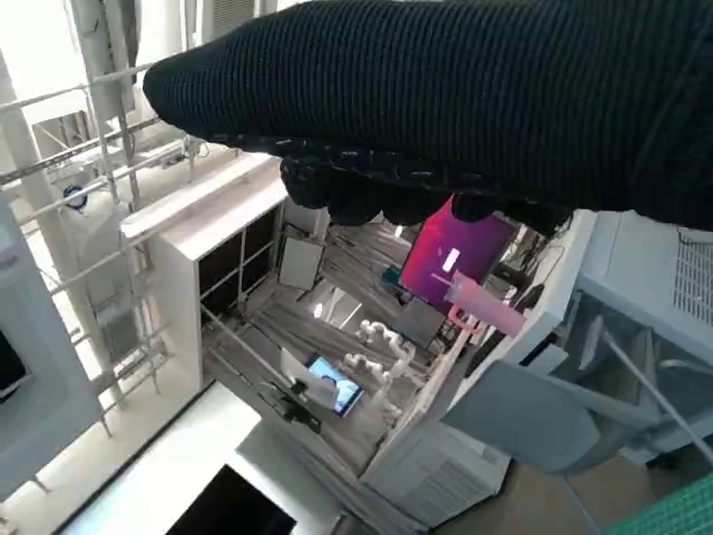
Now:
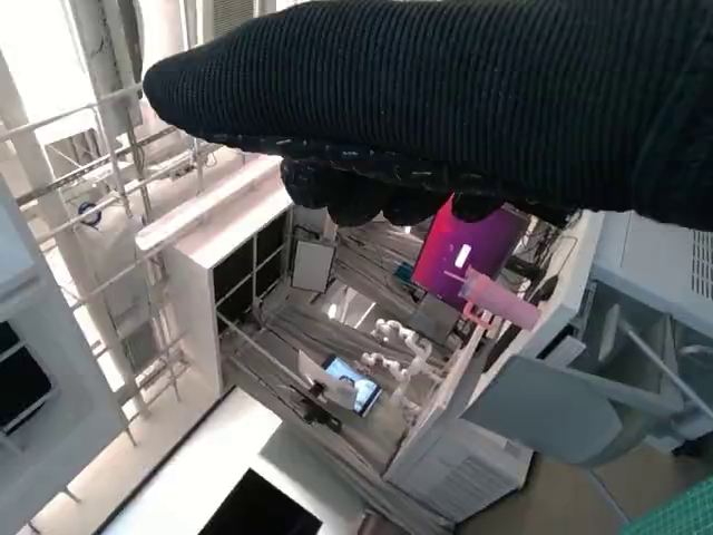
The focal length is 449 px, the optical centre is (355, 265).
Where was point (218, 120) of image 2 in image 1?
on the gripper
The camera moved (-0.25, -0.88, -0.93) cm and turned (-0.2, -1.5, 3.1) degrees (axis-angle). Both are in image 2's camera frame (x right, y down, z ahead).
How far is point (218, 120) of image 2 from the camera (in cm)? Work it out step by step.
In image 1: it moves with the camera, so can't triangulate
Depth by eye ≈ 8.2 cm
